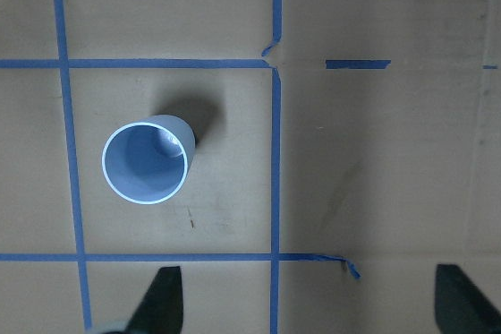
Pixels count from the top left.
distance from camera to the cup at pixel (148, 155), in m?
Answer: 0.465
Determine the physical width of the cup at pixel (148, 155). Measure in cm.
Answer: 8.1
